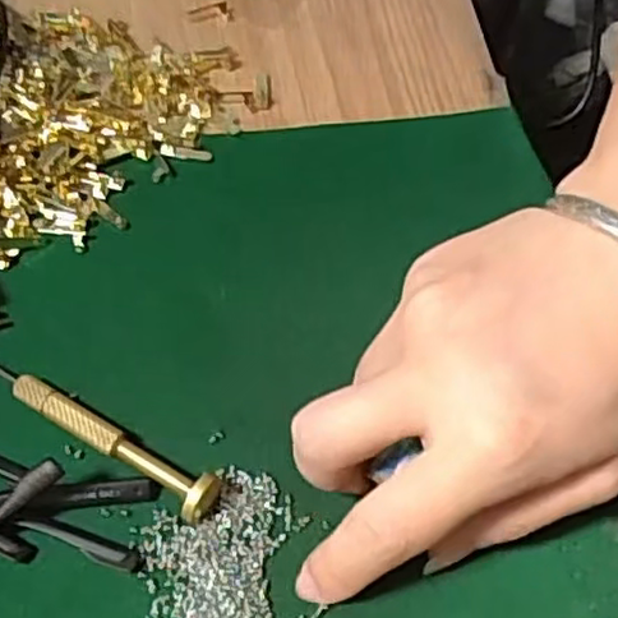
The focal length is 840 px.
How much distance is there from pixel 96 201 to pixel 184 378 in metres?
0.080

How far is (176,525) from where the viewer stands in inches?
9.65

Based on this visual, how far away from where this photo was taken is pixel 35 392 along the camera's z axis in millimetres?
259

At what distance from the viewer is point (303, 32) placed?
36.8 cm

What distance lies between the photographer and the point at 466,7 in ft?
1.237

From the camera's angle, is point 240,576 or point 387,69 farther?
point 387,69

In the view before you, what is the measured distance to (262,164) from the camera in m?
0.326

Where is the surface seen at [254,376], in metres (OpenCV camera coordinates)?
(-0.018, 0.022, 0.275)

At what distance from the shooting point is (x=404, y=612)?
237 mm

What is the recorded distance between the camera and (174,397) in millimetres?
270

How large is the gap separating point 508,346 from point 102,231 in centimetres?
16.0

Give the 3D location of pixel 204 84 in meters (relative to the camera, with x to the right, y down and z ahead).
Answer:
(-0.043, -0.090, 0.346)

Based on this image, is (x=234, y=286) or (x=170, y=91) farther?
(x=170, y=91)

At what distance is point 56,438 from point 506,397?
139 millimetres

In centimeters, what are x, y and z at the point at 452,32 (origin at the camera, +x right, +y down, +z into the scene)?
(5.9, -11.5, 37.0)

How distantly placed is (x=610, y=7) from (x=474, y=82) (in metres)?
1.096

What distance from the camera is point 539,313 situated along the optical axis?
8.25 inches

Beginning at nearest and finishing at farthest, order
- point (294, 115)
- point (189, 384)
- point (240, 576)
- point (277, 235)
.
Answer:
point (240, 576), point (189, 384), point (277, 235), point (294, 115)

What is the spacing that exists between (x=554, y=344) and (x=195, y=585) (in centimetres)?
11.8

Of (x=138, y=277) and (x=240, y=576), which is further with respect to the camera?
(x=138, y=277)

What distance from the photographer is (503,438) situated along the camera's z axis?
20.1cm

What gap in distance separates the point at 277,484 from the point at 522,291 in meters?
0.094

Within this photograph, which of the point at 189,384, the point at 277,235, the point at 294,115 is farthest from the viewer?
the point at 294,115
